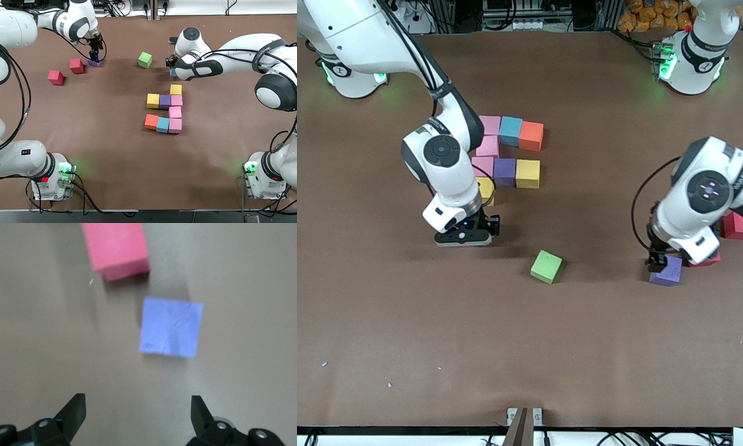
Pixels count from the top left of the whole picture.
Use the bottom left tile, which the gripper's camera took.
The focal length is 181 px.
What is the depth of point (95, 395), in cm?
27.3
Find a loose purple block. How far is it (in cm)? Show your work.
Location: (170, 327)
Edge pixels: (141, 324), (199, 331)
Apparent span = sqrt((199 - 141)^2 + (331 - 324)^2) = 58 px
True span: about 6.2 cm
Depth = focal length * true span / apparent span = 181 * 6.2 / 58 = 19.3 cm
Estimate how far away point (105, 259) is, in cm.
18.8
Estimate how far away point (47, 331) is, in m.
0.263
